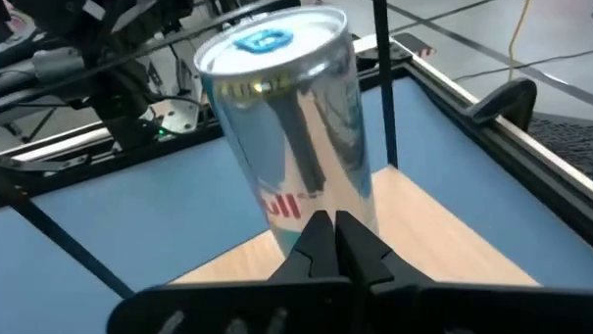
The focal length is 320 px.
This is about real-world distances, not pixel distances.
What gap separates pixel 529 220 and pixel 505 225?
0.057 feet

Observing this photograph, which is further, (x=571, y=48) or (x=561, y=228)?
(x=571, y=48)

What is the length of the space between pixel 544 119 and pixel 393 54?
0.471 metres

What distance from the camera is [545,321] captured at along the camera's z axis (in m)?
0.037

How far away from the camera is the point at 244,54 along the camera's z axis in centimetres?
9.6

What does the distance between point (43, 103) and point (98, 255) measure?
178mm

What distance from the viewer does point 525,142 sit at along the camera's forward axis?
0.263 m

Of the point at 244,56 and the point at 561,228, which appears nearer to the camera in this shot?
the point at 244,56

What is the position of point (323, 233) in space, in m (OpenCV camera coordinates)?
(0.007, 0.018, 0.084)

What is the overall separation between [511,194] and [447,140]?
3.23 inches

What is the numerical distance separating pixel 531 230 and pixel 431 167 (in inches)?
3.65

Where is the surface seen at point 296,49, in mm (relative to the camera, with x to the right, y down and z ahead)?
(0, -33, 89)

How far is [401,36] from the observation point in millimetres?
2469

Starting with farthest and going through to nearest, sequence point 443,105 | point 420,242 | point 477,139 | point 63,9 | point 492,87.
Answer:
point 492,87, point 443,105, point 477,139, point 63,9, point 420,242

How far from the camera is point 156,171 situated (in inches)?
15.84

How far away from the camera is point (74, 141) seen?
48.4cm

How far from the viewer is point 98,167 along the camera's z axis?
1.370 feet

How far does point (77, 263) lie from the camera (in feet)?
1.025

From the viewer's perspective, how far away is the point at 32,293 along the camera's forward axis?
29.6 cm

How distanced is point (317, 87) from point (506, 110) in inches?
11.09

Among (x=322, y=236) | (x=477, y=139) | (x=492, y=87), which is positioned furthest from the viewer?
(x=492, y=87)

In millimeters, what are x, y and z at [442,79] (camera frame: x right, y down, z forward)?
(173, -103, 372)

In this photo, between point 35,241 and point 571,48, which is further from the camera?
point 571,48
